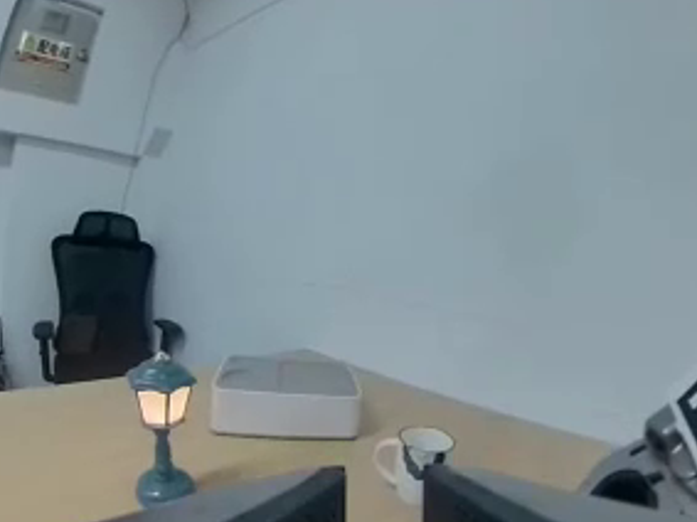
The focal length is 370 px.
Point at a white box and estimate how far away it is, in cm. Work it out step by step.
Pixel: (284, 395)
Edges: (213, 393), (360, 393)
Size in pixels = 360 - 213 = 147 px
True size ~ 25.3 cm
Distance = focal length * true size / size in pixels = 370 * 25.3 / 147 = 63.7 cm
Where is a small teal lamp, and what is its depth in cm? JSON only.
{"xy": [163, 390], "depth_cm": 36.8}
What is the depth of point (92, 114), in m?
1.587
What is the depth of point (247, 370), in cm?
66.9
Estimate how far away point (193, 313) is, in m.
1.617
